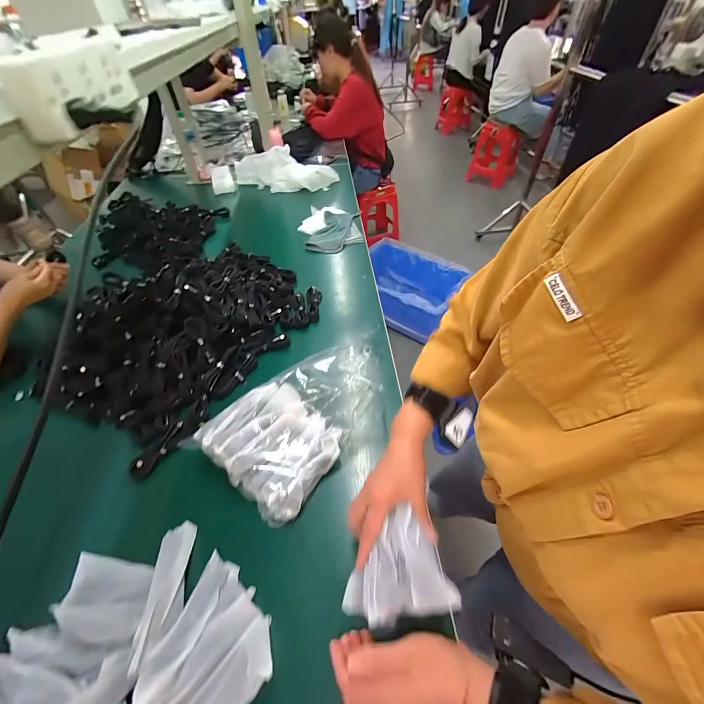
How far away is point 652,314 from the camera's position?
168mm

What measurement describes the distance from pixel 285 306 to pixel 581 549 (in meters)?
0.686

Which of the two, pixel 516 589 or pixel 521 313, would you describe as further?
pixel 516 589

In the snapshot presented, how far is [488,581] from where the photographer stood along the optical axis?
0.566m

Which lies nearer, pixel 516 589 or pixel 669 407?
pixel 669 407

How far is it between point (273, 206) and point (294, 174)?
0.147m

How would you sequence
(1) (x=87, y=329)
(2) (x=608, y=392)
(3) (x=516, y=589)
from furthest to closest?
1. (1) (x=87, y=329)
2. (3) (x=516, y=589)
3. (2) (x=608, y=392)

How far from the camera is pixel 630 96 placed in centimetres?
150.6

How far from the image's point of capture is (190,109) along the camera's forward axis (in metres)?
1.600

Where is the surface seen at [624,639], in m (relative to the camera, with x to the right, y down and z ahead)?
(0.151, 0.160, 0.172)

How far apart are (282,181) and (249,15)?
1.729 feet

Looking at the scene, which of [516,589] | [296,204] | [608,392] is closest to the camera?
[608,392]

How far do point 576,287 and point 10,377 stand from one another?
992 millimetres

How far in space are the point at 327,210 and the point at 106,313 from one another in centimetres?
74.1

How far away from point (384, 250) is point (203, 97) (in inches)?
51.01

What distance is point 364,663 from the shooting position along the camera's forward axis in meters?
0.296

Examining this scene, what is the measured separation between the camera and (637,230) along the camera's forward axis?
16.7cm

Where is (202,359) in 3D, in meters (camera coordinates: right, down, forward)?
(-0.303, 0.015, 0.628)

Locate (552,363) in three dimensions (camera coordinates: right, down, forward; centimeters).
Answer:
(13.3, 0.8, 20.6)

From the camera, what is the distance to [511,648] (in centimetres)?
29.4

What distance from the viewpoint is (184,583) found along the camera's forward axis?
417mm

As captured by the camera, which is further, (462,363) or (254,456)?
(254,456)

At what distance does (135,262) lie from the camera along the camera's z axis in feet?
3.054
